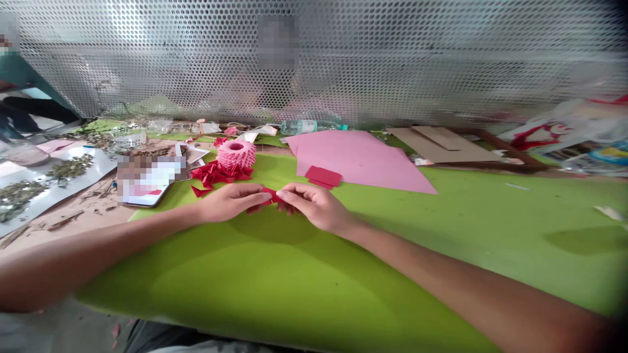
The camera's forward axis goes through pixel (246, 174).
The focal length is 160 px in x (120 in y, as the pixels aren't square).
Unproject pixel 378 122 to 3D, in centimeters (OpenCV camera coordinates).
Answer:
(50.5, -26.2, 59.6)

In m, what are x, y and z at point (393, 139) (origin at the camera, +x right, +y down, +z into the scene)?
(0.482, -0.148, 0.510)

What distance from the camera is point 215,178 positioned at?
0.351 metres

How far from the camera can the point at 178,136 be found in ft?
1.720

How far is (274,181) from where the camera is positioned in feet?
1.161

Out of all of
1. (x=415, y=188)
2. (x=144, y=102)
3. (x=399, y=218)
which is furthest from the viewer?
(x=144, y=102)

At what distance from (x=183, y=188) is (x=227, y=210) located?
16.5 cm

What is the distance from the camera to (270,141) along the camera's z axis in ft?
1.625

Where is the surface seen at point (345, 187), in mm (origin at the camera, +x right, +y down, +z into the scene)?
(219, 39, 345)

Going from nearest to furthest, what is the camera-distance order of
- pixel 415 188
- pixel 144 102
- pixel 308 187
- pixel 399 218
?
pixel 308 187 → pixel 399 218 → pixel 415 188 → pixel 144 102

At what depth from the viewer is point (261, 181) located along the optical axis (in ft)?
1.167

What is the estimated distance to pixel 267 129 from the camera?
0.535m

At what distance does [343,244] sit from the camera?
241mm

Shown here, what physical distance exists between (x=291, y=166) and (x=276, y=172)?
49 millimetres

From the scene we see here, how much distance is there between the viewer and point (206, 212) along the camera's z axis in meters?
0.216

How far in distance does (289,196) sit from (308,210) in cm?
3.6

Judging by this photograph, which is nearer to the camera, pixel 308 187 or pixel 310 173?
pixel 308 187

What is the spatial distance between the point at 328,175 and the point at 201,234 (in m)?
0.319

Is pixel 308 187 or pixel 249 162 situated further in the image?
pixel 249 162

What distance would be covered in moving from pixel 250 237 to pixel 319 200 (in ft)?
0.436

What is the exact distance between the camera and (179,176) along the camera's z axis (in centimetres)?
36.2

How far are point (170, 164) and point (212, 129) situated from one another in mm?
246
